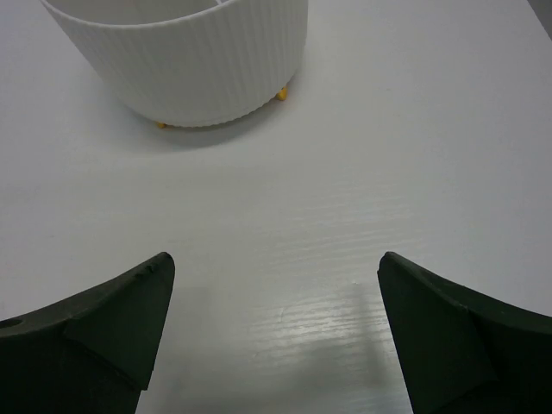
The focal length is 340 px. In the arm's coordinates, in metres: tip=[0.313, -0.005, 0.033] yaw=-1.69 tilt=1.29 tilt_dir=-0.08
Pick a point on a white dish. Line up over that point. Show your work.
White dish: at (186, 62)
Going straight down, the gripper lands at: (286, 287)
Error right in the picture: about -0.045 m
Error up in the picture: about 0.103 m
Picture right, in the arm's axes = (cos(yaw), sin(yaw)) = (cos(-1.69), sin(-1.69)) = (-0.119, -0.993)
Picture up, in the arm's axes = (-sin(yaw), cos(yaw)) = (0.993, -0.119)
Move = error right * picture right + error up * picture up = -0.045 * (-0.119, -0.993) + 0.103 * (0.993, -0.119) = (0.108, 0.032) m
Goal = tip + move = (0.313, -0.005) + (0.108, 0.032) = (0.421, 0.027) m
Distance to move = sqrt(0.108^2 + 0.032^2) = 0.113 m
Lined up before moving (within 0.02 m)? 0.113 >= 0.02, so no
